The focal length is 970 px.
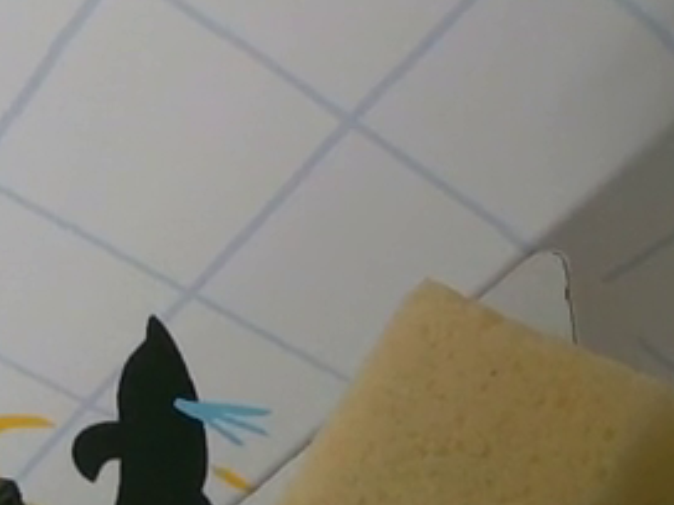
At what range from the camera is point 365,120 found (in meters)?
0.25

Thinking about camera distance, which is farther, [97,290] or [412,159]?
[97,290]

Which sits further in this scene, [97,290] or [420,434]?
[97,290]

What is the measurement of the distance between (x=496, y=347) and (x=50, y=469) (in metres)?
0.28

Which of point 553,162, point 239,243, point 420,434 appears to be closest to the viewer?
point 420,434

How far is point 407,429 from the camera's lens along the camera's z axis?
12.9 cm

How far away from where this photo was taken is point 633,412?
9.7 centimetres

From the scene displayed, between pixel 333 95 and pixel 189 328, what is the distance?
99 mm

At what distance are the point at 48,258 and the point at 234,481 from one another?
11.2 cm

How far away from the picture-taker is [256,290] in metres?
0.30

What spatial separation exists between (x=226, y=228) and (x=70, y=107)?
5.5 centimetres

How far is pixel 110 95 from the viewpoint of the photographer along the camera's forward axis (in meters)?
0.26

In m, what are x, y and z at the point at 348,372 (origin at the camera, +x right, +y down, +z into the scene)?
(0.004, 0.038, 0.315)

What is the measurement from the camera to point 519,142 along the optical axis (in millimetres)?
251

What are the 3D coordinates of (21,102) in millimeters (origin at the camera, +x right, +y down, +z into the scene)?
(-85, -41, 263)

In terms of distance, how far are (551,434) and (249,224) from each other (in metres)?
0.18

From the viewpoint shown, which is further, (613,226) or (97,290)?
(97,290)

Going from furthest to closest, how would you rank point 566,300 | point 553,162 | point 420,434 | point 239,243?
point 239,243, point 553,162, point 566,300, point 420,434

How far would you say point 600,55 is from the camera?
23.2 centimetres

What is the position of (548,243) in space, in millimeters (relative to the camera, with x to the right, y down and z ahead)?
(60, -3, 271)

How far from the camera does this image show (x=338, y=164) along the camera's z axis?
263mm

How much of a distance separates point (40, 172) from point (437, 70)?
0.384ft

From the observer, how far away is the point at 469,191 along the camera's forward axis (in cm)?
26.3
